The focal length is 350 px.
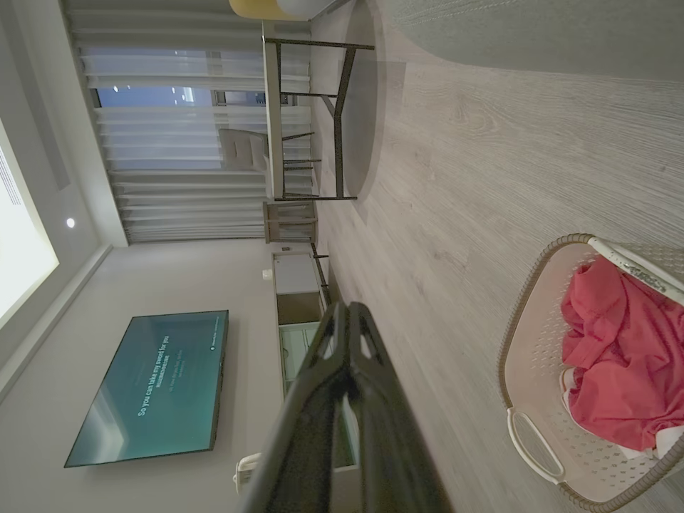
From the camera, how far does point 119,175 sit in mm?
3963

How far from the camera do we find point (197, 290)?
3.512m

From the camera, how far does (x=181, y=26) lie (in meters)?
3.350

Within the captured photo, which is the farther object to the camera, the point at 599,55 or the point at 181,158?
the point at 181,158

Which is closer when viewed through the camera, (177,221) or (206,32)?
(206,32)

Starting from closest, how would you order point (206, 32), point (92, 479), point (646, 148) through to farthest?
point (646, 148) → point (92, 479) → point (206, 32)

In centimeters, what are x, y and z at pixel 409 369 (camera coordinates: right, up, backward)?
(25.5, -42.9, -133.5)

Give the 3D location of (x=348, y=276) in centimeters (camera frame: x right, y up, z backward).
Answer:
(4.0, -13.1, -233.1)

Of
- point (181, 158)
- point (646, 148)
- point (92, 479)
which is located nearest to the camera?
point (646, 148)

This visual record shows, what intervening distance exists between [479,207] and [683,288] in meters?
0.546

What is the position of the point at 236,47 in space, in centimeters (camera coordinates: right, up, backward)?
(-106.6, 210.8, -352.3)

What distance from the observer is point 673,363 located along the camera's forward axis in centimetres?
36.0

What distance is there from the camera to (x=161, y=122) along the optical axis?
3776 mm

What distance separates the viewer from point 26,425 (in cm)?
219.8

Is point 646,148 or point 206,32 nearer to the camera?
point 646,148

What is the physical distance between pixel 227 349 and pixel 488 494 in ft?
7.659

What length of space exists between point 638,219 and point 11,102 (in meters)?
4.256

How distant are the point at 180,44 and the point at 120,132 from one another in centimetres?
114.7

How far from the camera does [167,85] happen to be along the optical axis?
361.7cm

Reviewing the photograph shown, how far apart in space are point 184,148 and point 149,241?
1277 millimetres

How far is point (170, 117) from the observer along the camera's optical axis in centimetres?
377.0

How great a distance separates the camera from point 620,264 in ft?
1.019

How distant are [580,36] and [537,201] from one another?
1.523ft
